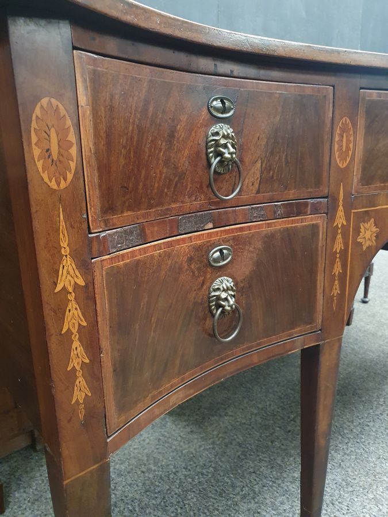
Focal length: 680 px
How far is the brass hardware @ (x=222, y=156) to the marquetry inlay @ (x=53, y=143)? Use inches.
Approx. 8.3 inches.

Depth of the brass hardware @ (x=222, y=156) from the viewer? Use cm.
Approx. 76.5 centimeters.

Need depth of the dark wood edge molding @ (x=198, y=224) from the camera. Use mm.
Approx. 780 millimeters.

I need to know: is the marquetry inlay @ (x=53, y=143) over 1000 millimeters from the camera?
No.

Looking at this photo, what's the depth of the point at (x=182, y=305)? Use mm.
Approx. 784 millimeters.

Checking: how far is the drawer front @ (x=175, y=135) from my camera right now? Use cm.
Approx. 73.0 centimeters.

